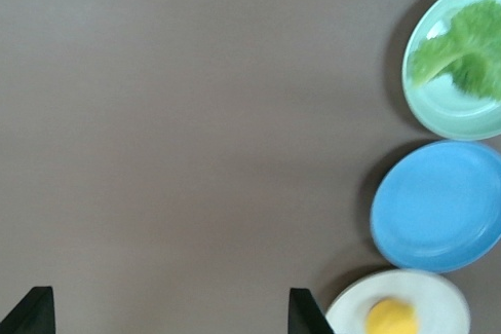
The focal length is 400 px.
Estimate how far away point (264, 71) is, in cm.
52.3
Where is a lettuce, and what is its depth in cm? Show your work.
Pixel: (478, 51)
Endpoints: (465, 6), (465, 93)
Size in pixels = 93 - 6 = 87 px
Actual size ~ 10.8 cm
Depth = focal length * actual size / size in pixels = 400 * 10.8 / 87 = 49.7 cm
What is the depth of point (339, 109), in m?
0.537
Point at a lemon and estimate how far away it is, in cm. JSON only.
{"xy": [392, 324], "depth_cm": 59.3}
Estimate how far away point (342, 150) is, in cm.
55.3
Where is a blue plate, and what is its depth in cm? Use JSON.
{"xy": [442, 209], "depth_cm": 57.2}
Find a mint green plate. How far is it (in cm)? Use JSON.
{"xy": [454, 114], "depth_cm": 52.8}
